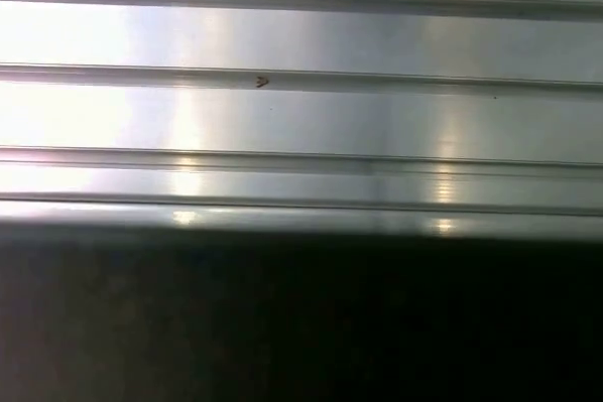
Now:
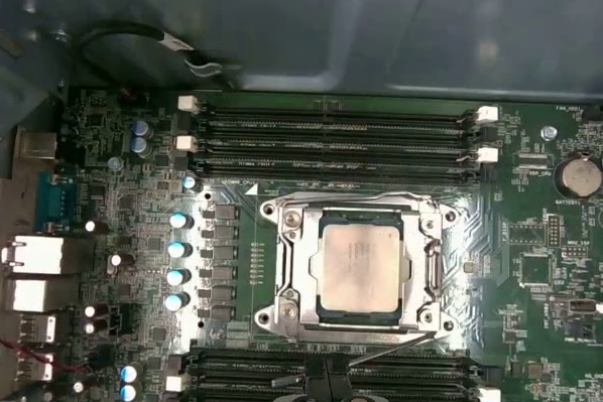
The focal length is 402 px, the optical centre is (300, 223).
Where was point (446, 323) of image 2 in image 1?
out of view
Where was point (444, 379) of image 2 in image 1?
out of view
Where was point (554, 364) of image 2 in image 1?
out of view
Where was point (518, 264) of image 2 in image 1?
out of view
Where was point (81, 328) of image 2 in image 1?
out of view
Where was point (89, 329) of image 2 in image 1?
out of view
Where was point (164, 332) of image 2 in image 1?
out of view
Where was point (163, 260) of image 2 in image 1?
out of view
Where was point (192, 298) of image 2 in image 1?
out of view
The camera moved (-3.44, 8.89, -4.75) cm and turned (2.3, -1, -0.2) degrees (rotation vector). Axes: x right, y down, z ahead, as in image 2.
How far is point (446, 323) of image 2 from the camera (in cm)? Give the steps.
In image 1: out of view, so can't triangulate
Depth by eye ≈ 20.4 cm
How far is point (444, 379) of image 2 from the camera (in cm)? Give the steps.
In image 1: out of view, so can't triangulate
Depth by eye ≈ 19.9 cm
